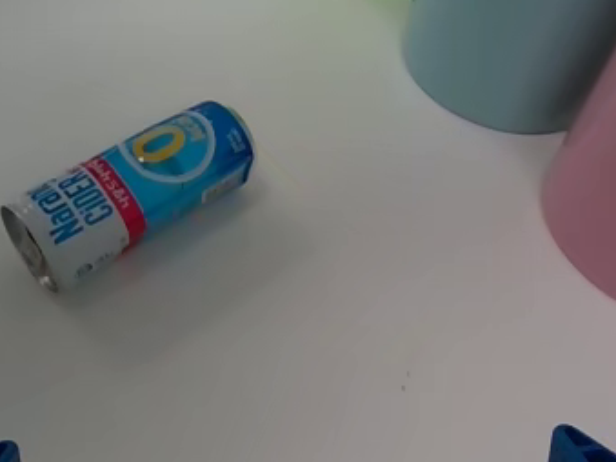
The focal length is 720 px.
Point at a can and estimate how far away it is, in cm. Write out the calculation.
Location: (128, 195)
Opposite edges: (20, 256), (243, 124)
Apparent size = √((243 − 20)² + (256 − 124)²) = 259 px
Physical size ≈ 13.8 cm
Depth = focal length × physical size ÷ apparent size = 720 × 13.8 ÷ 259 = 38.4 cm
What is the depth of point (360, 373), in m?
0.369
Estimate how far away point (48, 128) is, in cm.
44.2
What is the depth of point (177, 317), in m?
0.375
